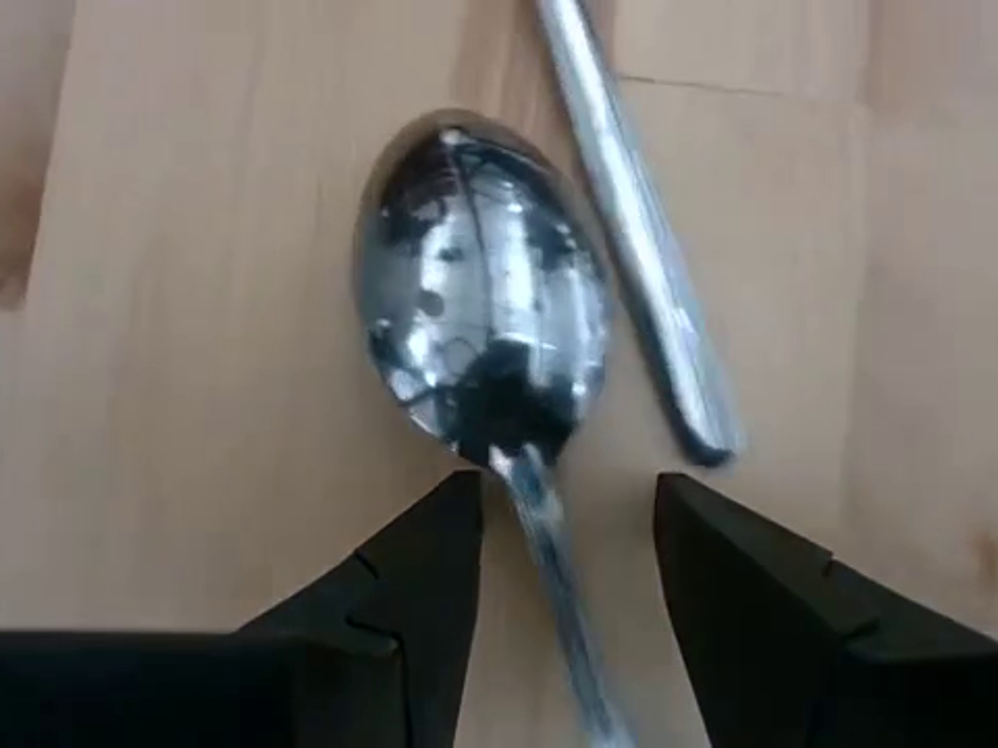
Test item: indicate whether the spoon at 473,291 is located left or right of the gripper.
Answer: left
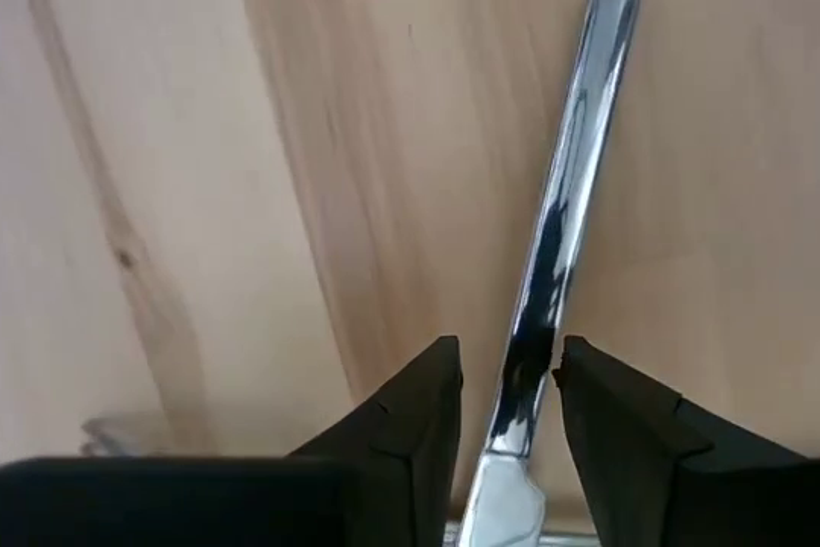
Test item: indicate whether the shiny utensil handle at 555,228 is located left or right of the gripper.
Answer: right
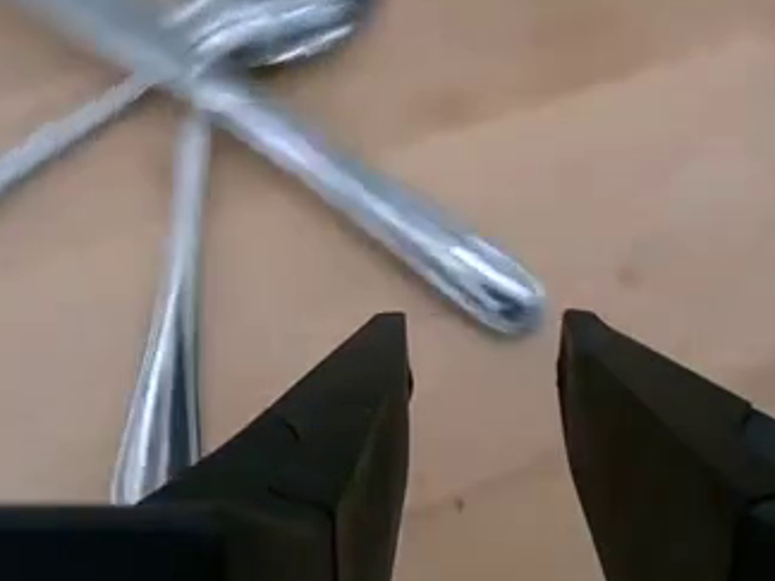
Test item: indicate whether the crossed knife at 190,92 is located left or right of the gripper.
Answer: left
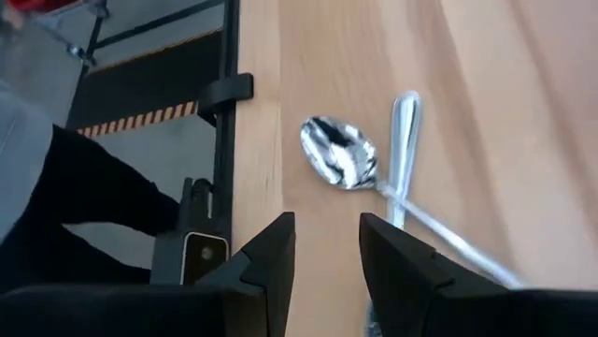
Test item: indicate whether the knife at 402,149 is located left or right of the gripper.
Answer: right
